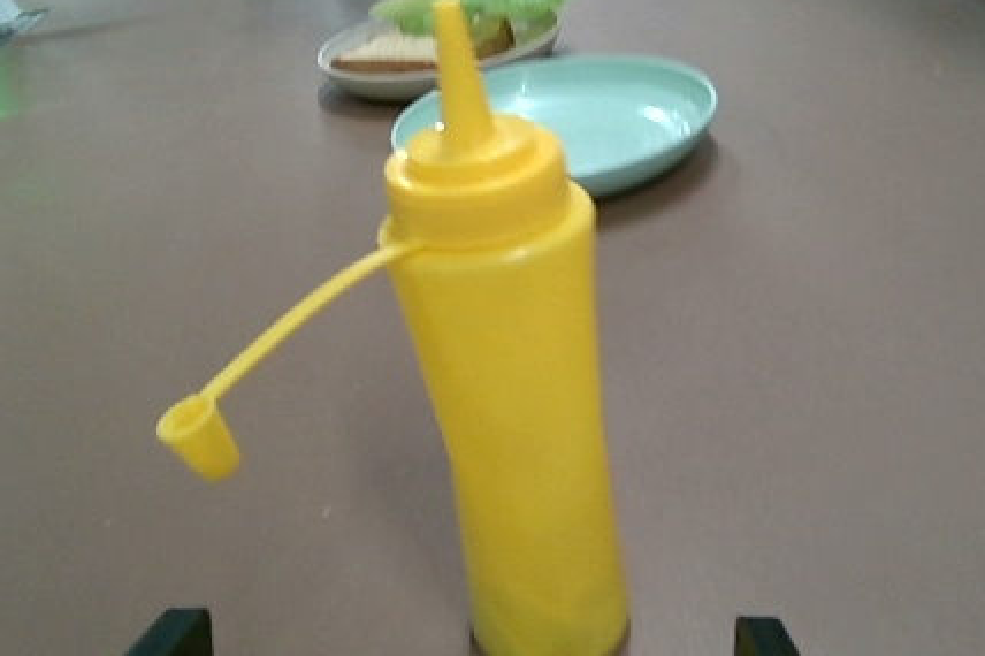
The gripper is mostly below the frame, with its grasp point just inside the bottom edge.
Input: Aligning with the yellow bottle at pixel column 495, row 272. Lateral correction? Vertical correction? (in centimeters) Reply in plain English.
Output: Needs 0.2cm right and 6.5cm up to point at the yellow bottle at pixel column 495, row 272.
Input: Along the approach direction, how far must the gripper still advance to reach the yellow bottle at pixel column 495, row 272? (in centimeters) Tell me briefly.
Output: About 1.7cm.
